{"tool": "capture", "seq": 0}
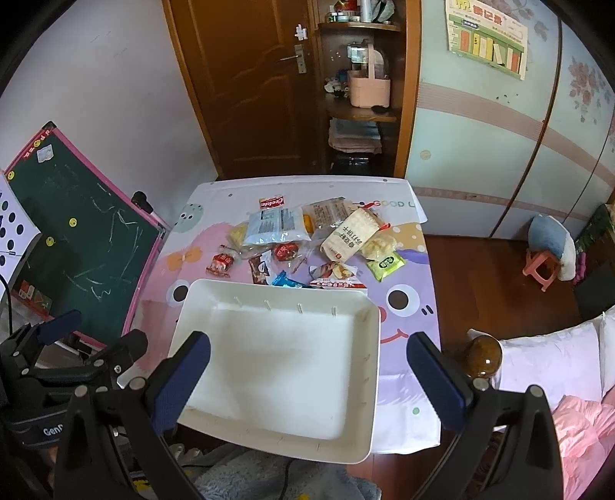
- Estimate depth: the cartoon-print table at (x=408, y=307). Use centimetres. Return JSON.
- {"estimate_cm": 40.6}
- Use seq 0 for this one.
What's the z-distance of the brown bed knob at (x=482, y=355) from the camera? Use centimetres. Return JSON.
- {"estimate_cm": 41.4}
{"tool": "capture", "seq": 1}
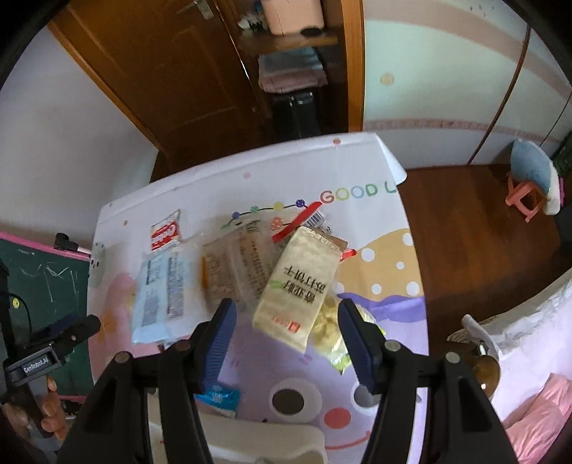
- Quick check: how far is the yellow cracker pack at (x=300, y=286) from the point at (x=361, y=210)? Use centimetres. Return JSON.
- {"estimate_cm": 14.1}
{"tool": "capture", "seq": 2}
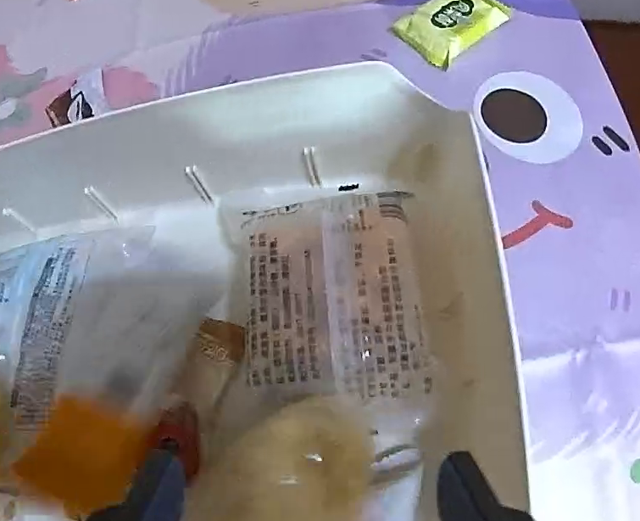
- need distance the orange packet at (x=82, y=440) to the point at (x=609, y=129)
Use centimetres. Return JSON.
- {"estimate_cm": 32.4}
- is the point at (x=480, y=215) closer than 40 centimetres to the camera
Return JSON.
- {"estimate": true}
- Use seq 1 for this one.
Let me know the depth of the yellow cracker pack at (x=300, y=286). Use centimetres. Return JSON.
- {"estimate_cm": 20.6}
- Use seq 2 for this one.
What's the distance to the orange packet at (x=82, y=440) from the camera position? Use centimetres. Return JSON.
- {"estimate_cm": 18.0}
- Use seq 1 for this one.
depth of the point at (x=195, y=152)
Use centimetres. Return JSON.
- {"estimate_cm": 134.3}
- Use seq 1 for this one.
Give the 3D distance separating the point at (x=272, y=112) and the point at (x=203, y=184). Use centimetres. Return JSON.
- {"estimate_cm": 77.7}
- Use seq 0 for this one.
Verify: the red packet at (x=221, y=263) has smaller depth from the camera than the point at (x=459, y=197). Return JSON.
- {"estimate": true}
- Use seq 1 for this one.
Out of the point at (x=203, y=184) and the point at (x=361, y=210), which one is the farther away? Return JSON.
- {"estimate": "point at (x=203, y=184)"}
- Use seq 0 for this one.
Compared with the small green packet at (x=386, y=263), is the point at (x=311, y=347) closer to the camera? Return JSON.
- {"estimate": true}
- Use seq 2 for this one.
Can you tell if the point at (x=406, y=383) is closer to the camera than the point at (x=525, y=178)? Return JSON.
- {"estimate": true}
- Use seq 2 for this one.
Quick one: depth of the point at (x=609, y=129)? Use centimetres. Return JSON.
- {"estimate_cm": 27.4}
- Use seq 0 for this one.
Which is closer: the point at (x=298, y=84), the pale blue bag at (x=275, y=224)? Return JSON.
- {"estimate": "pale blue bag at (x=275, y=224)"}
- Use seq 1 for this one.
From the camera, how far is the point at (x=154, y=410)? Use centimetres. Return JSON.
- {"estimate_cm": 22.6}
